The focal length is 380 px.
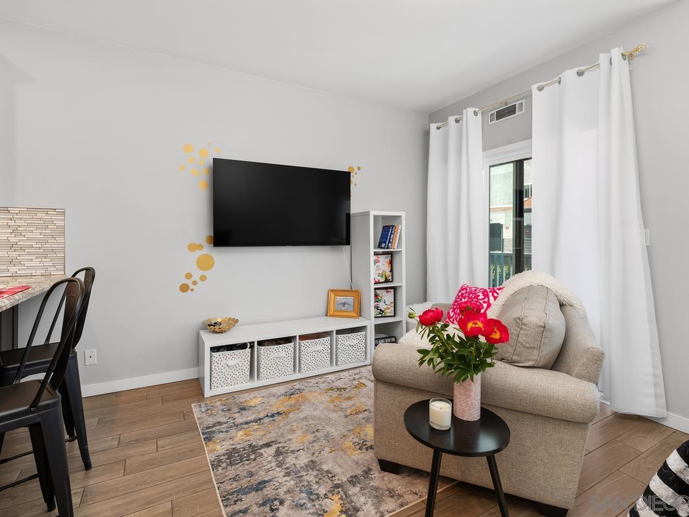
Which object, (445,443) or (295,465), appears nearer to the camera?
(445,443)

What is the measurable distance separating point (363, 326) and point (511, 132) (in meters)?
2.20

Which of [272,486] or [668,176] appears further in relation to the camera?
[668,176]

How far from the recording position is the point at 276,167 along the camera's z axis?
3374 mm

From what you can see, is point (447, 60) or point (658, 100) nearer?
point (658, 100)

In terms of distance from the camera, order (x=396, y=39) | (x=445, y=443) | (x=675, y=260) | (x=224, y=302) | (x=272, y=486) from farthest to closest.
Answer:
(x=224, y=302)
(x=396, y=39)
(x=675, y=260)
(x=272, y=486)
(x=445, y=443)

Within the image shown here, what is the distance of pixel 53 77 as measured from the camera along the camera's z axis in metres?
2.73

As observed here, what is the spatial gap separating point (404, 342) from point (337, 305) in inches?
51.1

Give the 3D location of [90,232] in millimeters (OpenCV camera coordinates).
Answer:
(-1839, -189, 2851)

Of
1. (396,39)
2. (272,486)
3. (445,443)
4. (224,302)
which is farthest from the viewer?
(224,302)

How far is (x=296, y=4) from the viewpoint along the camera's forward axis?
239cm

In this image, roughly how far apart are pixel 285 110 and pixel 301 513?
3120 mm

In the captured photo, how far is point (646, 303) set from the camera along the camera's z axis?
7.84 ft

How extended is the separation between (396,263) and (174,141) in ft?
7.23

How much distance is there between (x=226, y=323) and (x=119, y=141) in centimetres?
159

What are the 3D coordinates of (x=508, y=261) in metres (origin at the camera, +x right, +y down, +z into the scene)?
(1.54, 0.03, 3.55)

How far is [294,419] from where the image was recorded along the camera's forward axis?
2.47 m

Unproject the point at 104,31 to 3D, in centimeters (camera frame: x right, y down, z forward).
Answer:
(-167, -158, 274)

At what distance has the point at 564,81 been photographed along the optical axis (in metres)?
2.81

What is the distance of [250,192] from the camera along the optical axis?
3.27m

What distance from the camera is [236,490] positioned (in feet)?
5.86

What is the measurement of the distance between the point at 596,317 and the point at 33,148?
4.06 metres

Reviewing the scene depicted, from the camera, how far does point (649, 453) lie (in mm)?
2040
